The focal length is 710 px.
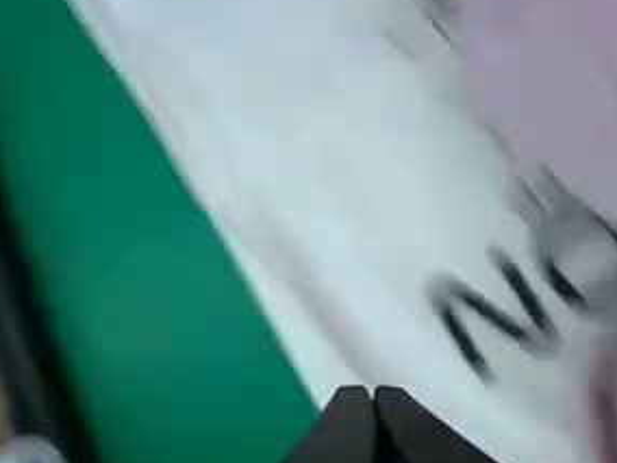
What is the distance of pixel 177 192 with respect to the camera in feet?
0.837

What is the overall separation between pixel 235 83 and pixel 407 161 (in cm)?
6.7

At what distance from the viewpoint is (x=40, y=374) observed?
25.8cm

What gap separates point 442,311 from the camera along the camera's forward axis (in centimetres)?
22.3

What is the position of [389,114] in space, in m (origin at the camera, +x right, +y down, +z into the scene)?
(0.025, -0.035, 0.221)

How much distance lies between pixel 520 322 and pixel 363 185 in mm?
66

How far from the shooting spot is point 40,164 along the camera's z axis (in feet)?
0.890

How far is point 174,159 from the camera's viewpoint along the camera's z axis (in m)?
0.255

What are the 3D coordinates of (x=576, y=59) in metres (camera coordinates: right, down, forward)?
(0.073, -0.046, 0.199)

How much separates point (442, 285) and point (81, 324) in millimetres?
138

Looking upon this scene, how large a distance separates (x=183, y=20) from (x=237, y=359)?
0.399ft

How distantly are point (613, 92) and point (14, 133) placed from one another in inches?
8.37

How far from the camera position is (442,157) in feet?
0.722

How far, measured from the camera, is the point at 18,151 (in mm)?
274

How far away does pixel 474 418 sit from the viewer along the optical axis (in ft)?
0.726

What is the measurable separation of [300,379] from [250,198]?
0.214 feet

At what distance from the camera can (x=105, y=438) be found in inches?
10.42

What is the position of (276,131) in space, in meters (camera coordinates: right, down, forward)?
(-0.011, -0.034, 0.245)
